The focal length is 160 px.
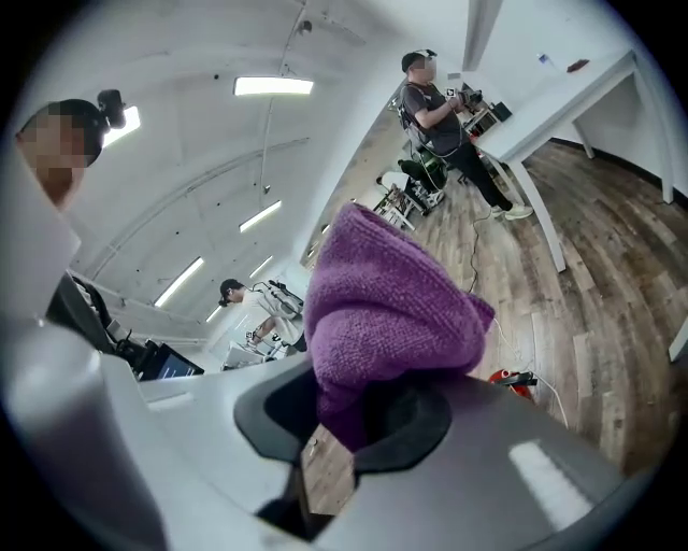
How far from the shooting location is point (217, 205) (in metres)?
2.739

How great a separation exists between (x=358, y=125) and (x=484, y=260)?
3251 mm

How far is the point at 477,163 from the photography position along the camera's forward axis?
3.278 feet

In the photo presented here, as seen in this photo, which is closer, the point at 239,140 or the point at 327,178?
the point at 239,140

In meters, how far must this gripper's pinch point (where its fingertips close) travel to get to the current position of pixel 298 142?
4.284

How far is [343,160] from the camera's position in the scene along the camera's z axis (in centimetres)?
329.8

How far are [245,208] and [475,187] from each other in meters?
4.963

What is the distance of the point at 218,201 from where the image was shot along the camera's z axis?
2.699 m

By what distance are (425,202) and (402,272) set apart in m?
4.176

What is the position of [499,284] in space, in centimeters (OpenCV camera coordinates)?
(104.1, 9.5, 87.8)

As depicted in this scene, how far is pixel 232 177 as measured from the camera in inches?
100.75

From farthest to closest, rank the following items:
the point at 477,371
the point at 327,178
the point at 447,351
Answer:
the point at 327,178
the point at 477,371
the point at 447,351

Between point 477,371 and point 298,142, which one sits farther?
point 298,142

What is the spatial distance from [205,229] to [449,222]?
15.543ft

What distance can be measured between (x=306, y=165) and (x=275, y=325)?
162.01 inches

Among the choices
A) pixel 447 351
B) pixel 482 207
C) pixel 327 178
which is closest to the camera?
pixel 447 351

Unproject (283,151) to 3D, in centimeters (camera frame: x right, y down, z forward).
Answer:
(-139.0, -256.8, 289.0)

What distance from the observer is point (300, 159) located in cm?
356.2

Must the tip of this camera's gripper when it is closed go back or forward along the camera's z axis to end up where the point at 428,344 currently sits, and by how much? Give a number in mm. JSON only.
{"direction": "back", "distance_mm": 44}

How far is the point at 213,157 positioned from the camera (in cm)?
175.4

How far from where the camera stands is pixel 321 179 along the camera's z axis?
12.890 feet

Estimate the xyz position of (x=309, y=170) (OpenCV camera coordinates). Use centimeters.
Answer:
(-103.9, -267.4, 387.4)

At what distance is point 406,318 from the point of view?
0.068 metres

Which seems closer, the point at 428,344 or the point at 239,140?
the point at 428,344

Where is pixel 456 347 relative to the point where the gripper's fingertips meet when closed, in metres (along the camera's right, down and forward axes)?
(0.055, -0.019, -0.045)

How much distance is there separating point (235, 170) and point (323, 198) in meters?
2.394

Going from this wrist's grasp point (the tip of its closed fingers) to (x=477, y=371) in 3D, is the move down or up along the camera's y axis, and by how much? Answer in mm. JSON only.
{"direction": "down", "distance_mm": 495}
